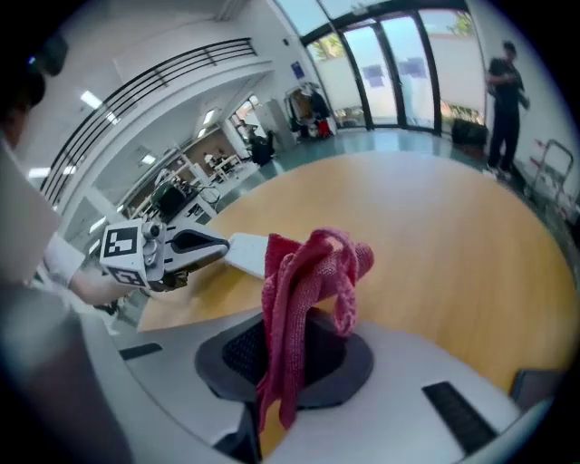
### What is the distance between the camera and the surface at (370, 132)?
243.9 cm.

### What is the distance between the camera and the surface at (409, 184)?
19.4 cm.

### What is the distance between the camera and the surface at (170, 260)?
16.9 cm.

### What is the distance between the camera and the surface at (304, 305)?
7.5 cm.

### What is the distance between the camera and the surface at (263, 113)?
331.9 cm.

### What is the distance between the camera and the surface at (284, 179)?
40.0 cm.

